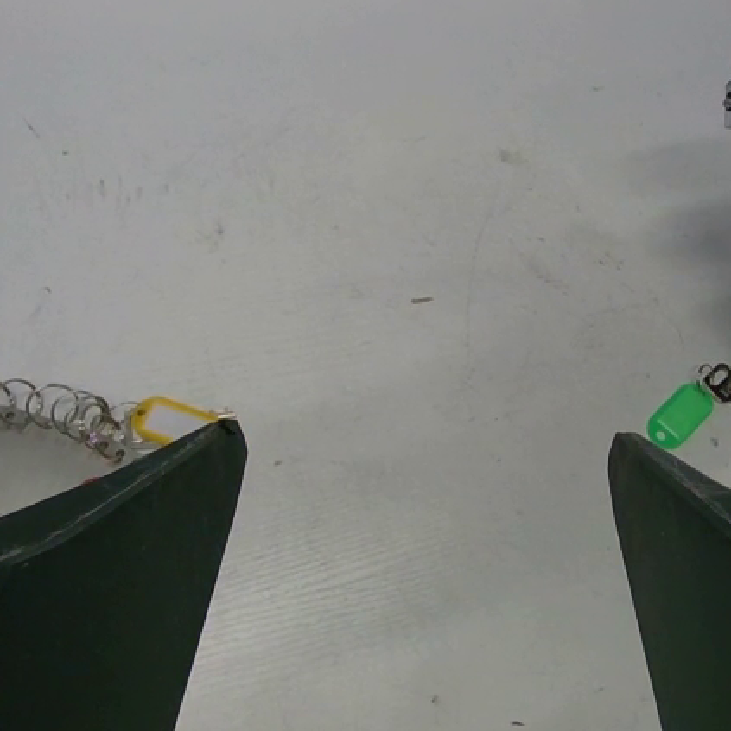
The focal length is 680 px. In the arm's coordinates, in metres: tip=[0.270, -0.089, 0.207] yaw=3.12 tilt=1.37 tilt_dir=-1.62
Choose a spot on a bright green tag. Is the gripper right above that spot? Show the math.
Bright green tag: at (685, 410)
Going straight down, the gripper lands at: (371, 592)
Gap right in the picture ≈ 0.170 m
Gap up in the picture ≈ 0.106 m
Picture right, in the arm's axes = (cos(yaw), sin(yaw)) = (cos(3.12), sin(3.12)) = (-1.000, 0.022)
Picture up, in the arm's axes = (-sin(yaw), cos(yaw)) = (-0.022, -1.000)
Move = gap right * picture right + gap up * picture up = 0.170 * (-1.000, 0.022) + 0.106 * (-0.022, -1.000) = (-0.172, -0.102) m
Target = tip + move = (0.270, -0.089) + (-0.172, -0.102) = (0.098, -0.191) m
Distance to move = sqrt((-0.172)^2 + (-0.102)^2) = 0.200 m
Lined up (within 0.02 m)? 0.200 >= 0.02, so no
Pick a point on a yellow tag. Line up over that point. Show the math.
Yellow tag: at (159, 419)
Going straight down, the gripper lands at: (371, 592)
Gap right in the picture ≈ -0.112 m
Gap up in the picture ≈ 0.078 m
Picture right, in the arm's axes = (cos(yaw), sin(yaw)) = (cos(3.12), sin(3.12)) = (-1.000, 0.022)
Picture up, in the arm's axes = (-sin(yaw), cos(yaw)) = (-0.022, -1.000)
Move = gap right * picture right + gap up * picture up = -0.112 * (-1.000, 0.022) + 0.078 * (-0.022, -1.000) = (0.110, -0.080) m
Target = tip + move = (0.270, -0.089) + (0.110, -0.080) = (0.380, -0.169) m
Distance to move = sqrt(0.110^2 + (-0.080)^2) = 0.136 m
Lined up to begin with (within 0.02 m)? 0.136 >= 0.02, so no
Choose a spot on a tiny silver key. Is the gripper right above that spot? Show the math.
Tiny silver key: at (719, 379)
Going straight down, the gripper lands at: (371, 592)
Gap right in the picture ≈ 0.196 m
Gap up in the picture ≈ 0.128 m
Picture right, in the arm's axes = (cos(yaw), sin(yaw)) = (cos(3.12), sin(3.12)) = (-1.000, 0.022)
Picture up, in the arm's axes = (-sin(yaw), cos(yaw)) = (-0.022, -1.000)
Move = gap right * picture right + gap up * picture up = 0.196 * (-1.000, 0.022) + 0.128 * (-0.022, -1.000) = (-0.199, -0.124) m
Target = tip + move = (0.270, -0.089) + (-0.199, -0.124) = (0.071, -0.213) m
Distance to move = sqrt((-0.199)^2 + (-0.124)^2) = 0.234 m
Lined up (within 0.02 m)? 0.234 >= 0.02, so no
